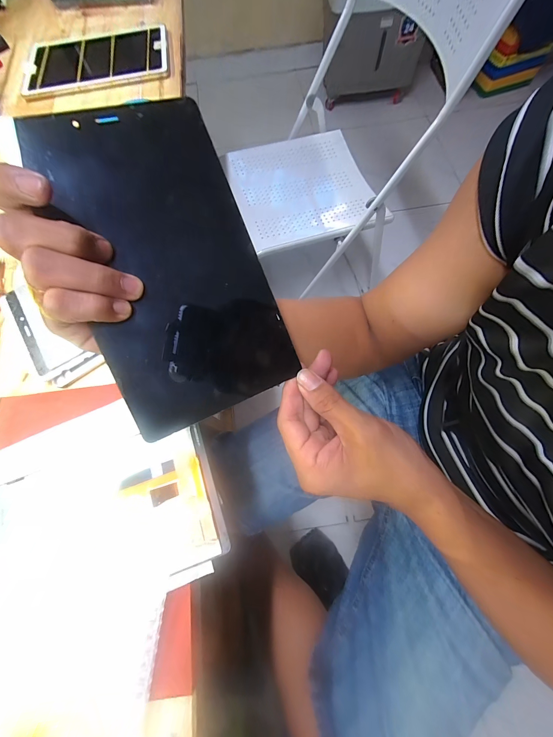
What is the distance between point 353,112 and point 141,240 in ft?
5.485

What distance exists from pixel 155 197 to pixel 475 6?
60.7 centimetres

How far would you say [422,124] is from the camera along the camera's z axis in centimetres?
125.8

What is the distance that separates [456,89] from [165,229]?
0.564 m

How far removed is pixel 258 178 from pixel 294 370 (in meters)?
0.746

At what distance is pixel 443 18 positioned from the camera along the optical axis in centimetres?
44.8

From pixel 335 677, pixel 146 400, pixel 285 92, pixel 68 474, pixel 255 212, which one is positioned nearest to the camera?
pixel 146 400

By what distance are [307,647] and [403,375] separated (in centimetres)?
42.7

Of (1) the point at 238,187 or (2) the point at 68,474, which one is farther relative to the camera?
(1) the point at 238,187

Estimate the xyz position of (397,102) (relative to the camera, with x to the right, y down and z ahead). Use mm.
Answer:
(573, -1257, 1286)

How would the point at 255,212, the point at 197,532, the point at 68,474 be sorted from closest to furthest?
the point at 197,532 < the point at 68,474 < the point at 255,212

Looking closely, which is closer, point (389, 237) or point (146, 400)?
point (146, 400)

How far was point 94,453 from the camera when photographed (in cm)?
26.5

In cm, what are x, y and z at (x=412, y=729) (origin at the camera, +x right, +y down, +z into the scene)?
(15.2, 40.1, 31.1)

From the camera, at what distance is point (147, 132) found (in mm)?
178

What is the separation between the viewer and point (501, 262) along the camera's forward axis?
192mm

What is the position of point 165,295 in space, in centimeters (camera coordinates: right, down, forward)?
(-7.3, -4.9, 18.4)

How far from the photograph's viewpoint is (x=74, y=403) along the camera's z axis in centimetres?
27.7

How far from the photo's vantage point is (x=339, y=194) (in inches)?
29.20

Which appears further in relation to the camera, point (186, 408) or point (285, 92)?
point (285, 92)

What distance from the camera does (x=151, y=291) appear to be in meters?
0.181

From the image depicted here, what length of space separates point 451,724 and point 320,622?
182 millimetres

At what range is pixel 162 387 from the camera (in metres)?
0.183
